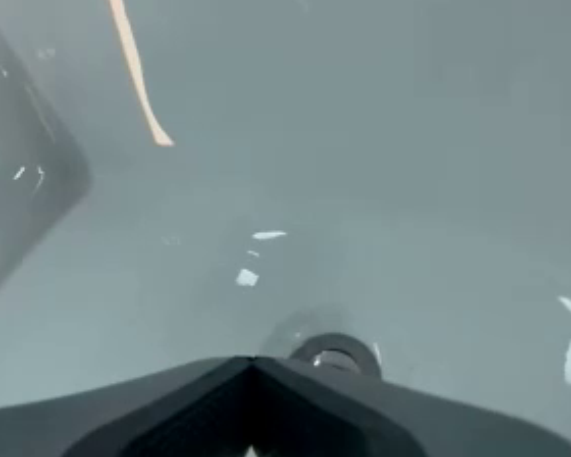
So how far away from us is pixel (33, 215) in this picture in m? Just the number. 0.420
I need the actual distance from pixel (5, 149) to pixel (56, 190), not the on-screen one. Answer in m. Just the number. 0.118
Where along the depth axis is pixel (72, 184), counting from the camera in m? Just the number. 0.449
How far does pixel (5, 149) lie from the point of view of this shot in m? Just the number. 0.389
